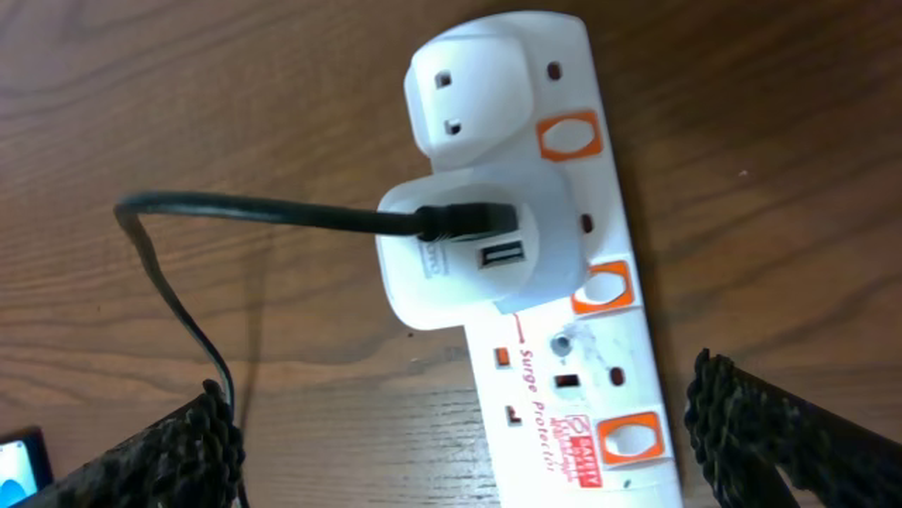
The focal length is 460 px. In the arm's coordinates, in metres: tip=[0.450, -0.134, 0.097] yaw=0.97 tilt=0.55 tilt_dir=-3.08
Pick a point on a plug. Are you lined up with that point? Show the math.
Plug: pixel (489, 275)
Where the gripper would land: (523, 346)
Gap right in the image ≈ -0.003 m
Gap up in the image ≈ 0.027 m
Image right, in the arm's axes = (cos(yaw), sin(yaw)) = (cos(0.97), sin(0.97)) = (0.565, 0.825)
Image up, in the arm's axes = (-sin(yaw), cos(yaw)) = (-0.825, 0.565)
Move = gap right × image right + gap up × image up = -0.003 × (0.565, 0.825) + 0.027 × (-0.825, 0.565) = (-0.024, 0.013) m
Target = tip + move = (0.450, -0.134) + (-0.024, 0.013) = (0.426, -0.121) m
Distance to move = √((-0.024)² + 0.013²) = 0.027 m
Lined up (within 0.02 m)? 0.027 ≥ 0.02, so no
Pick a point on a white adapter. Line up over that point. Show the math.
White adapter: pixel (505, 107)
Where the gripper would land: (523, 346)
Gap right in the image ≈ -0.005 m
Gap up in the image ≈ 0.085 m
Image right, in the arm's axes = (cos(yaw), sin(yaw)) = (cos(0.97), sin(0.97)) = (0.565, 0.825)
Image up, in the arm's axes = (-sin(yaw), cos(yaw)) = (-0.825, 0.565)
Move = gap right × image right + gap up × image up = -0.005 × (0.565, 0.825) + 0.085 × (-0.825, 0.565) = (-0.073, 0.044) m
Target = tip + move = (0.450, -0.134) + (-0.073, 0.044) = (0.377, -0.090) m
Distance to move = √((-0.073)² + 0.044²) = 0.085 m
Already lined up (within 0.02 m)? 0.085 ≥ 0.02, so no
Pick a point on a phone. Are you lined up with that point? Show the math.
Phone: pixel (26, 474)
Where the gripper would land: (523, 346)
Gap right in the image ≈ -0.369 m
Gap up in the image ≈ -0.130 m
Image right, in the arm's axes = (cos(yaw), sin(yaw)) = (cos(0.97), sin(0.97)) = (0.565, 0.825)
Image up, in the arm's axes = (-sin(yaw), cos(yaw)) = (-0.825, 0.565)
Move = gap right × image right + gap up × image up = -0.369 × (0.565, 0.825) + (-0.130) × (-0.825, 0.565) = (-0.101, -0.378) m
Target = tip + move = (0.450, -0.134) + (-0.101, -0.378) = (0.349, -0.512) m
Distance to move = √((-0.101)² + (-0.378)²) = 0.391 m
Lined up (within 0.02 m)? 0.391 ≥ 0.02, so no
